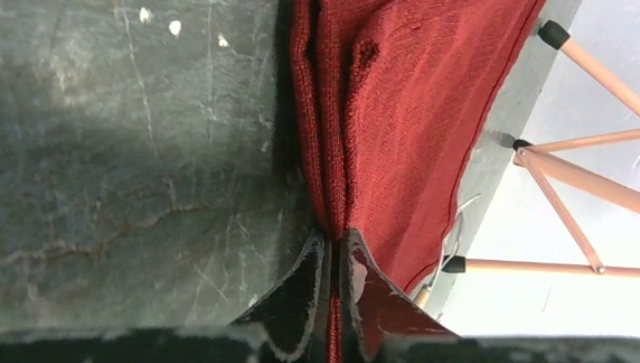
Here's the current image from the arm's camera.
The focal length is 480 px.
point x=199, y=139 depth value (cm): 10.9
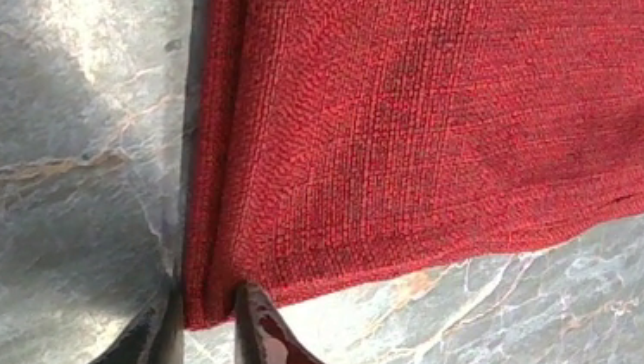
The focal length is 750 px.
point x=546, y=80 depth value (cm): 17.4
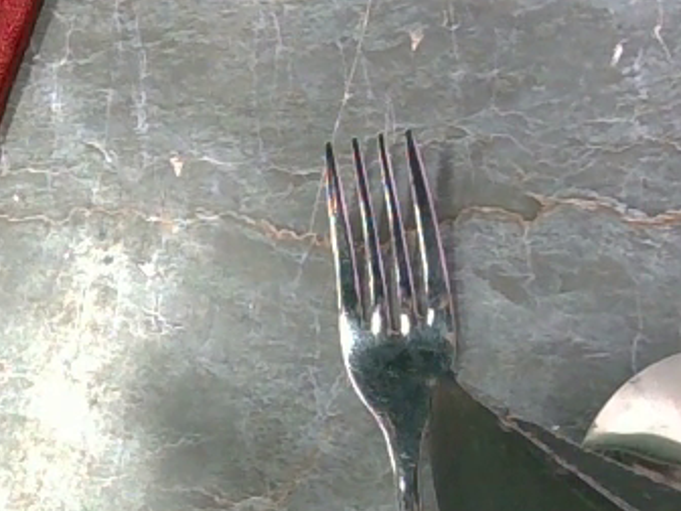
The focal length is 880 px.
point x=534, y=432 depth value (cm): 12.1
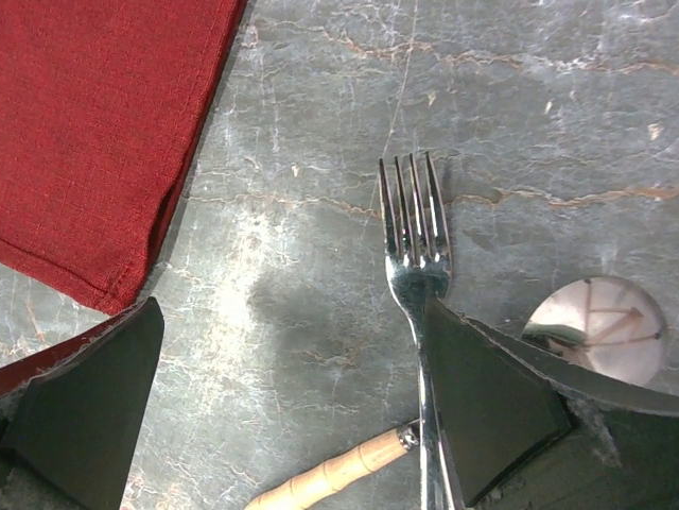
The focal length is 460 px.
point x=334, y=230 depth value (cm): 18.0
